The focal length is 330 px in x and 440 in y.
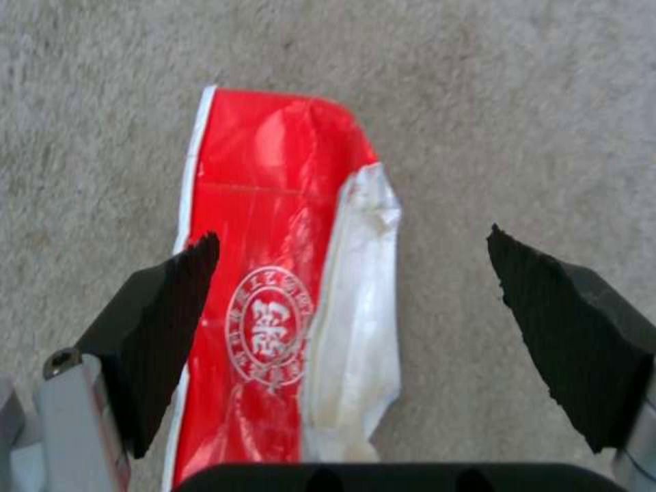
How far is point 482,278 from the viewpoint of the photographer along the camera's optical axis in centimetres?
16.9

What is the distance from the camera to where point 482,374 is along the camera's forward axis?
0.540 feet

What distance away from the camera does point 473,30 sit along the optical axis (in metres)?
0.183

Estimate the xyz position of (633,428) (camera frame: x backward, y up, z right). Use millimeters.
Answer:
(-72, -29, 65)

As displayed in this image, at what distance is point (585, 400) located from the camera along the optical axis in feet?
0.267

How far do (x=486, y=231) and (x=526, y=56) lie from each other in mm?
77

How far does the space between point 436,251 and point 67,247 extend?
0.643ft

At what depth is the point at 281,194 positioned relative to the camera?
0.144 meters

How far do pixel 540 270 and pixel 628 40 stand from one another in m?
0.155

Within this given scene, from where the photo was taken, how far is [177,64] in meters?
0.187

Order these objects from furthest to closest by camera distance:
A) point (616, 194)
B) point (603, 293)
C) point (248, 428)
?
1. point (616, 194)
2. point (248, 428)
3. point (603, 293)

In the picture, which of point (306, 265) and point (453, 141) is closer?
point (306, 265)

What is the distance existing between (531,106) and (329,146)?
0.116 metres

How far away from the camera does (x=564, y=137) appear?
17.5 centimetres

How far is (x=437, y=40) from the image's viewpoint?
18.3 cm

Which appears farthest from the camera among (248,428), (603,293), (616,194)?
(616,194)

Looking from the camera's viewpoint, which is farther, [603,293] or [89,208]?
[89,208]

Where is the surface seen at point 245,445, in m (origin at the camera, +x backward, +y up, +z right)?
(-0.137, -0.062, -0.034)

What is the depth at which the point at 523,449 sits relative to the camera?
16.1cm

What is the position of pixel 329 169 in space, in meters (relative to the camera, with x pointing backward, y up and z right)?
(-0.143, 0.025, 0.000)

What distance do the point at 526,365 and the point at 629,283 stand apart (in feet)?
0.199

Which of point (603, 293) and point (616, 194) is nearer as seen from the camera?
point (603, 293)

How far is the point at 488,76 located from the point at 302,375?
15.3 cm
